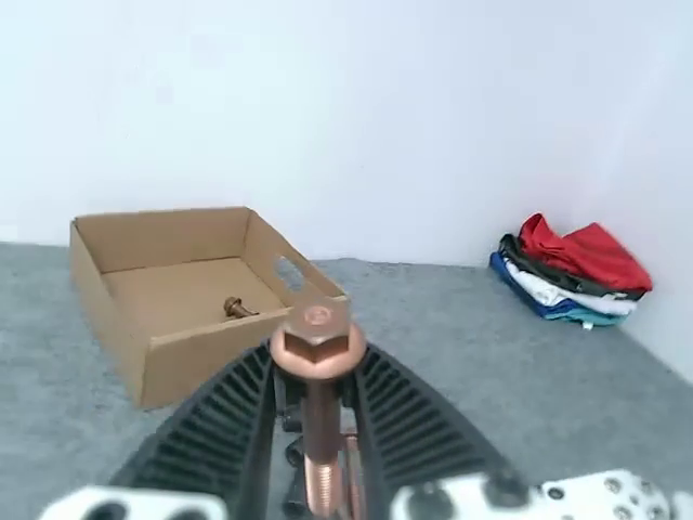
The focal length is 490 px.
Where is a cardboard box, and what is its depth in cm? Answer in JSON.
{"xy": [180, 358], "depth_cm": 35.1}
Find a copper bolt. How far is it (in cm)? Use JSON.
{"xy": [317, 412], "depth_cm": 12.0}
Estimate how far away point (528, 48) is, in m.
0.625
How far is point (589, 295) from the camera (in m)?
0.690
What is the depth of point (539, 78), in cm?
65.6
